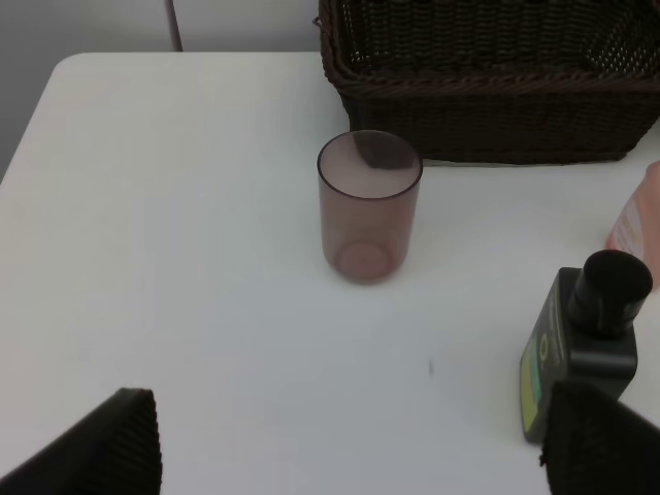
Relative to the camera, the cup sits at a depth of 395 millimetres.
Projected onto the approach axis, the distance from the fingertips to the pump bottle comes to 164 millimetres.
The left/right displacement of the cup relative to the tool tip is 19 millimetres to the right.
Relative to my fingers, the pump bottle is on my right.
